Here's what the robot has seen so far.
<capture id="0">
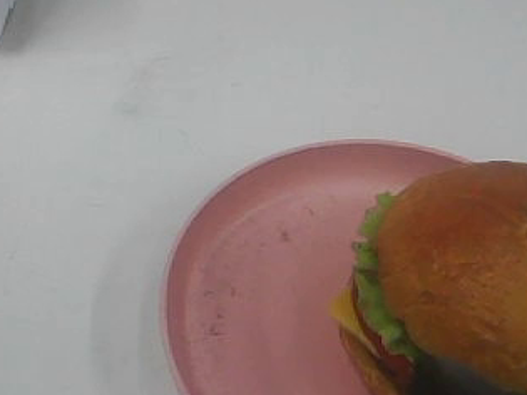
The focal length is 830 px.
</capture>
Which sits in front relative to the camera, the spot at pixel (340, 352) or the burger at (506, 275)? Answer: I'd say the burger at (506, 275).
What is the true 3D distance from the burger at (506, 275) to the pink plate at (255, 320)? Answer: approx 0.132m
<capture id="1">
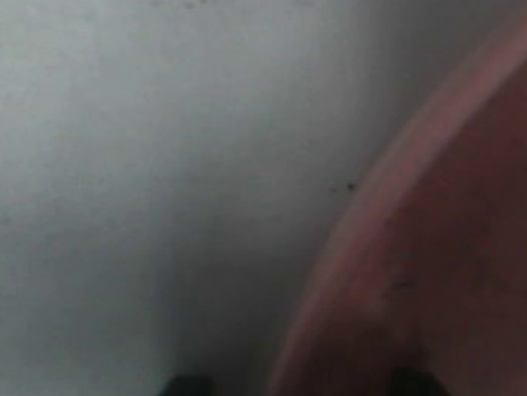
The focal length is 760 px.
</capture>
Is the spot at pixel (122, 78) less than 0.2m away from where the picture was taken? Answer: yes
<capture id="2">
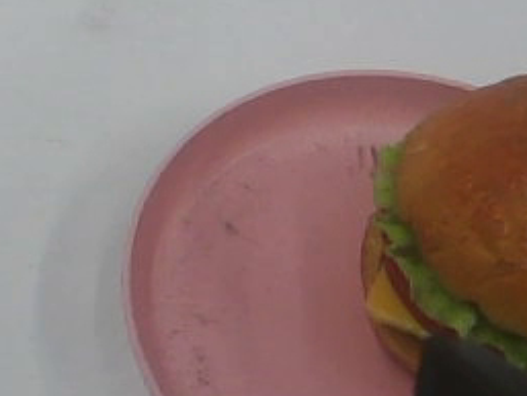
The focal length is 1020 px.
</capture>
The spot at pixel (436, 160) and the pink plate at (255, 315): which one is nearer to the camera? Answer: The spot at pixel (436, 160) is the nearer one.
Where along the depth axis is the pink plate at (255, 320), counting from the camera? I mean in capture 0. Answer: Estimated at 0.407m.
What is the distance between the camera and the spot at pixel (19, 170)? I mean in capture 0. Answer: 0.458m from the camera.
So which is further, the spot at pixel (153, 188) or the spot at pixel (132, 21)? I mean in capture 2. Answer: I'd go with the spot at pixel (132, 21).
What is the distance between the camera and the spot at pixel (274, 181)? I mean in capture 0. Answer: 0.440m or so.
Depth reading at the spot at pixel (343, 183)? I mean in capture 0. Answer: I'd say 0.454m.
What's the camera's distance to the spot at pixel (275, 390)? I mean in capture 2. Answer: That's 0.380m.
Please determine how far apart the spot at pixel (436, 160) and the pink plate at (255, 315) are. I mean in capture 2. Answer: Around 0.098m.
